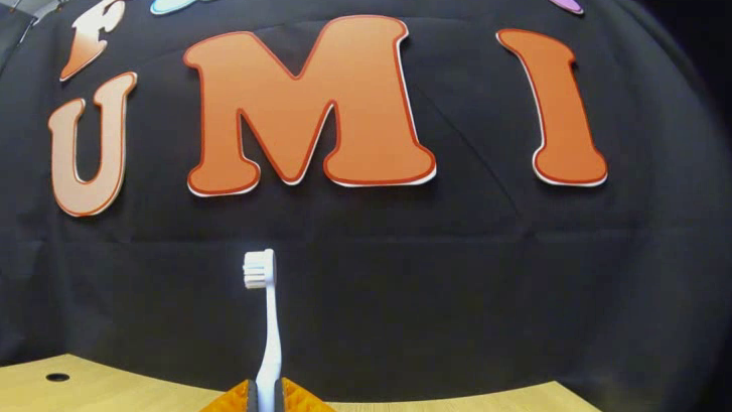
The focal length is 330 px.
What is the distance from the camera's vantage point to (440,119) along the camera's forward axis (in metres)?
0.41

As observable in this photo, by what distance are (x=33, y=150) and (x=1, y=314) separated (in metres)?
0.45

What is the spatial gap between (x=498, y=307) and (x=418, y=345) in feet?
0.43

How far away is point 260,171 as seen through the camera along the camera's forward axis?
1.362 feet

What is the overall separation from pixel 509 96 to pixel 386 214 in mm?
275

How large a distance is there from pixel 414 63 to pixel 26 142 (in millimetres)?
804

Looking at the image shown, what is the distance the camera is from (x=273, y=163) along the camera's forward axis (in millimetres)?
413

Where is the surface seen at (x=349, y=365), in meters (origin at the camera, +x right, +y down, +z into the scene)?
(-0.009, 0.258, 0.419)

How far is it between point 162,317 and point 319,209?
0.34m

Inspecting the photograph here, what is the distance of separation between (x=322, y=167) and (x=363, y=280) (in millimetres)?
175

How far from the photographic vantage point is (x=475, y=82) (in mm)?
416

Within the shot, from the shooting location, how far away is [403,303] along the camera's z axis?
1.370 feet

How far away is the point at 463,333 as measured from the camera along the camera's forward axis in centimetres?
41.7

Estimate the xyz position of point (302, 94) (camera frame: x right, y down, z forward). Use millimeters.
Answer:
(-76, -174, 412)

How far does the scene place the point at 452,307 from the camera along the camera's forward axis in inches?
16.42

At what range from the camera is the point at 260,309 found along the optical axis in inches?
16.59

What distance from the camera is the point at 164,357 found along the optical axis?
42.2 centimetres

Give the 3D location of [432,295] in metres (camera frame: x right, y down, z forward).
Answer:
(0.095, 0.131, 0.417)
